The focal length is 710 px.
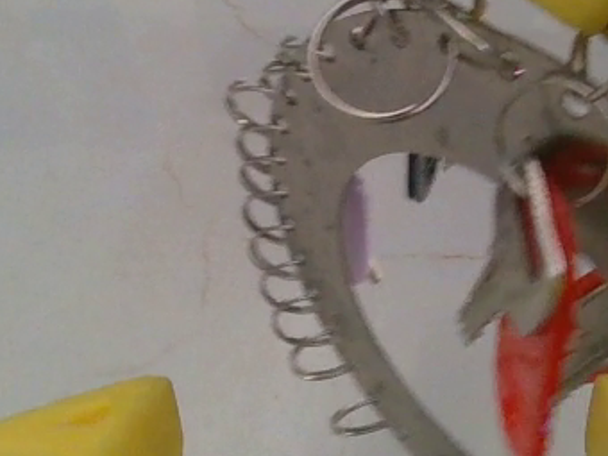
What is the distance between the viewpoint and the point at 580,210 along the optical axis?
9.6 cm

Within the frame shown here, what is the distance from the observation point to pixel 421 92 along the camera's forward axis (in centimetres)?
10.5

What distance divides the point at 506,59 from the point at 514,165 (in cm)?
1.6

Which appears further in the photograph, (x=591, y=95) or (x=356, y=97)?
(x=356, y=97)

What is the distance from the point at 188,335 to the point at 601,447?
21.9 centimetres

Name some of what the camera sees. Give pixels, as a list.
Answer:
- keys [535, 349]
- keyring [276, 263]

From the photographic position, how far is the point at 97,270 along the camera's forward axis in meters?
0.31

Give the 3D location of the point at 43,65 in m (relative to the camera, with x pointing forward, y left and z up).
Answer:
(0.403, 0.146, 0.092)

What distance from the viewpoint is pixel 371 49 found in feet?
0.35

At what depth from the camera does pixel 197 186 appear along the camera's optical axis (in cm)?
34.0

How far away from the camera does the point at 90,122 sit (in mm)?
371

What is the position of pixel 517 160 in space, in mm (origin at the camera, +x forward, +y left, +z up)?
(98, -31, 10)

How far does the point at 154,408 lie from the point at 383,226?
23.7cm

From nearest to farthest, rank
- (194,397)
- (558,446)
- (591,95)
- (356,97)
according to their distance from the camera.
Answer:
(591,95) < (356,97) < (558,446) < (194,397)

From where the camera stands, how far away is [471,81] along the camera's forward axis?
0.318ft

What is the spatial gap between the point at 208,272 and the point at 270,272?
1.34 inches

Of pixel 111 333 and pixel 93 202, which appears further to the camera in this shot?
pixel 93 202

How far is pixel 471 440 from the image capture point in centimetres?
25.8
